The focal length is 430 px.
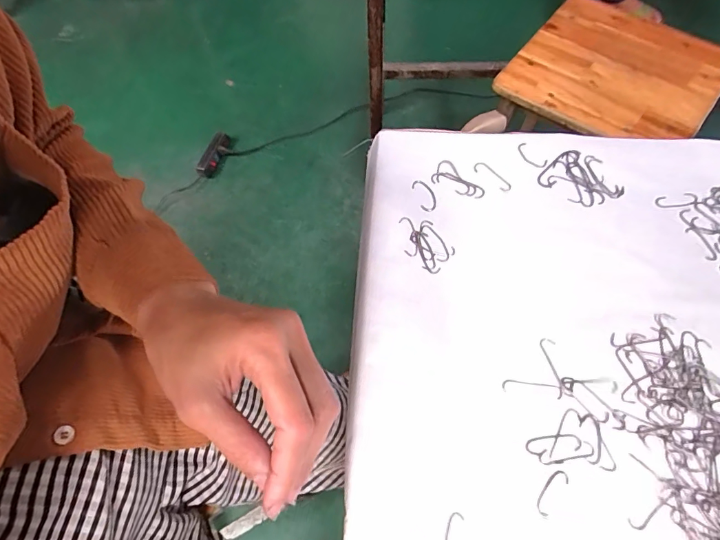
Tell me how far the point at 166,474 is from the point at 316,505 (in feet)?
2.519

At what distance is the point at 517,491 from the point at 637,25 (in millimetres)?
875

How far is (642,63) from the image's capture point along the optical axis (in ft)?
2.362

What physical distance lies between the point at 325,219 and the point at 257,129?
57.1 centimetres

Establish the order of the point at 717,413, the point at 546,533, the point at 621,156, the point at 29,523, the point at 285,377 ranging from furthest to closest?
the point at 621,156
the point at 717,413
the point at 546,533
the point at 29,523
the point at 285,377

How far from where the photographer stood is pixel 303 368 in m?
0.210

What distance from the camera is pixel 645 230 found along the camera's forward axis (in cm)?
38.8

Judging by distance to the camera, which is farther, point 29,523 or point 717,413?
point 717,413

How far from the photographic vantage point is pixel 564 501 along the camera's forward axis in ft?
0.960

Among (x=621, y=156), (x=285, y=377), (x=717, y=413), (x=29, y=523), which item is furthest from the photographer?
(x=621, y=156)

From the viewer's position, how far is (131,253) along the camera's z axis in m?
0.244

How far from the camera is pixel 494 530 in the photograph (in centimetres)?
28.8

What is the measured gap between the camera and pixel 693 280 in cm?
36.5

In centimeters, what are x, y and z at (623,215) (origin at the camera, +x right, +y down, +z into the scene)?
(24.3, -5.0, 39.5)

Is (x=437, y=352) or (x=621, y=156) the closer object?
(x=437, y=352)

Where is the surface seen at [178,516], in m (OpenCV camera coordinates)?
(-0.158, 0.215, 0.374)

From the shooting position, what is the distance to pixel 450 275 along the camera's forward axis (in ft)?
1.217

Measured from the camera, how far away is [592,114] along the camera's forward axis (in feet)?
2.206

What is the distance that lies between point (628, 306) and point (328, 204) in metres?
1.154

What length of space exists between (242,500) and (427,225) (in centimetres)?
31.9

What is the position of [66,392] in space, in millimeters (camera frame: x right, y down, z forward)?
(-199, 83, 290)

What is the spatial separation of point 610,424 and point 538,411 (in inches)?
2.01

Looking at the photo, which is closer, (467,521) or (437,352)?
(467,521)
